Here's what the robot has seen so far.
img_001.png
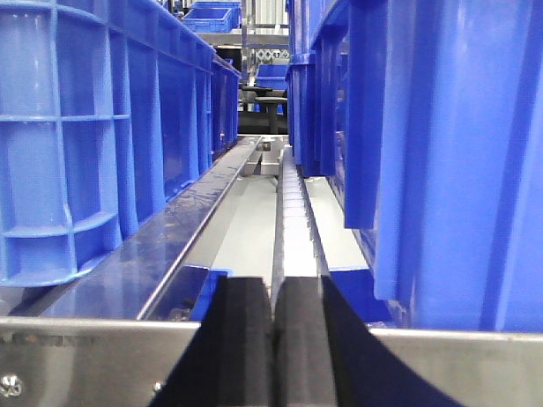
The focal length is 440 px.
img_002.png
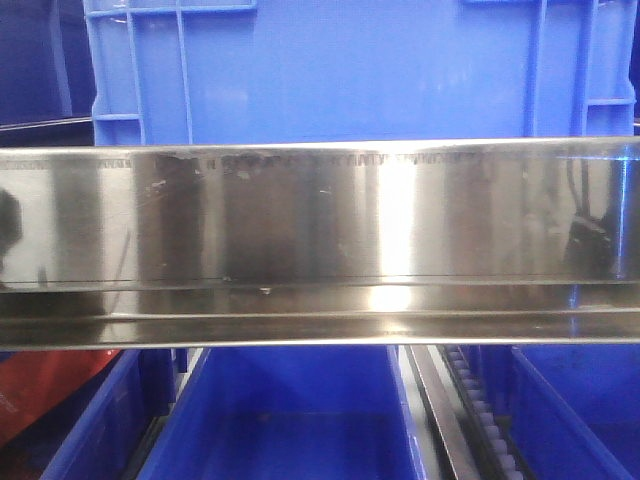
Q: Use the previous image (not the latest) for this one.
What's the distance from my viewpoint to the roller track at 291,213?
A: 0.421 m
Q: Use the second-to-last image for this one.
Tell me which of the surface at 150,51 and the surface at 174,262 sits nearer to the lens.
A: the surface at 174,262
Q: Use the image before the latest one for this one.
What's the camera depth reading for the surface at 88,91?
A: 0.236 m
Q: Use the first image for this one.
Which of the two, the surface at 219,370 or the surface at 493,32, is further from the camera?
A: the surface at 493,32
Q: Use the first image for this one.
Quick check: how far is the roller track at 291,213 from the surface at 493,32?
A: 0.282 m
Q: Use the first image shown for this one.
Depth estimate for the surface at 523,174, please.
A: 0.168 m
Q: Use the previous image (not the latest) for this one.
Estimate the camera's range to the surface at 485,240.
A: 0.181 m
